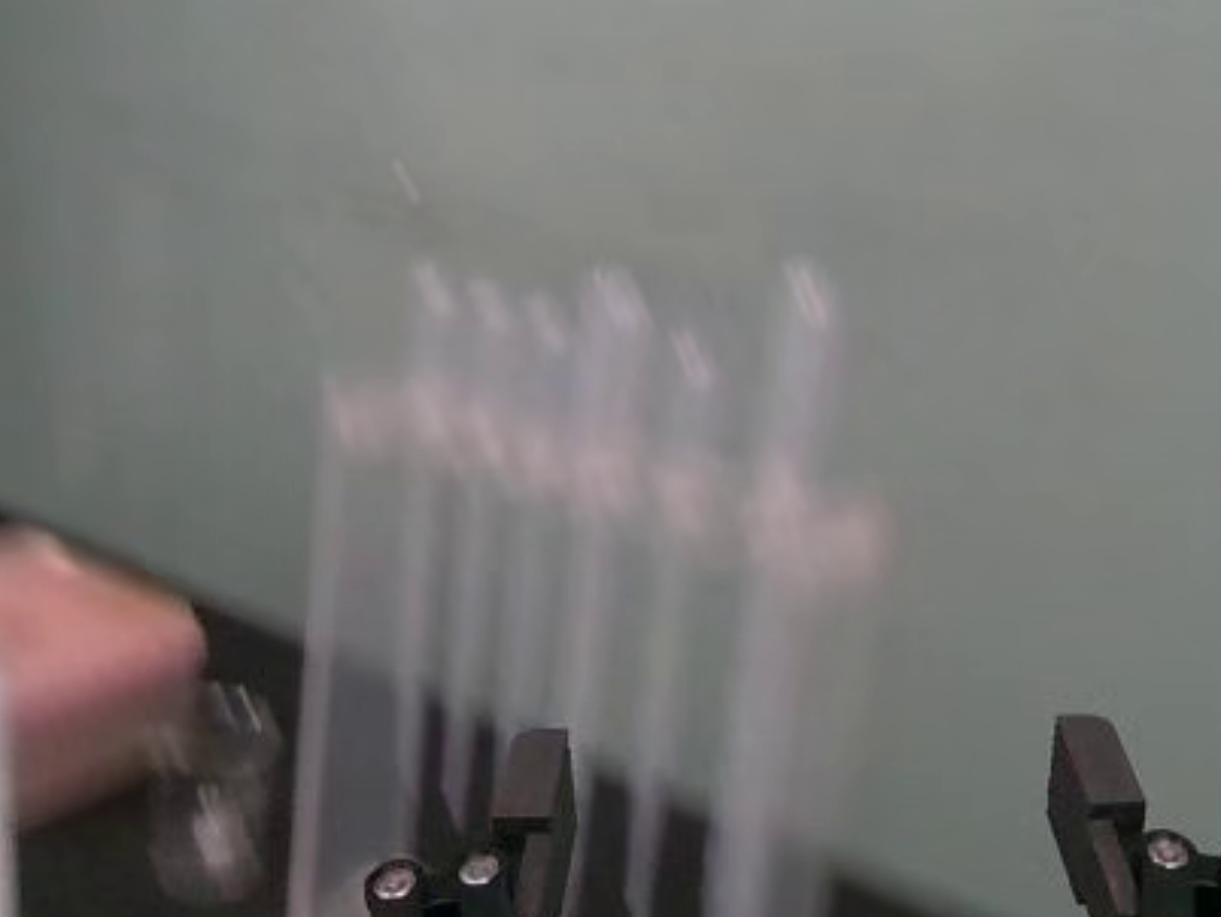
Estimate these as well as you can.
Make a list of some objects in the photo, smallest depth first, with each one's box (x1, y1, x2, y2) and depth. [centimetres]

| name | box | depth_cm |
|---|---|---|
| clear test tube | [392, 264, 459, 847] | 34.3 |
| small glass beaker | [149, 683, 282, 905] | 39.8 |

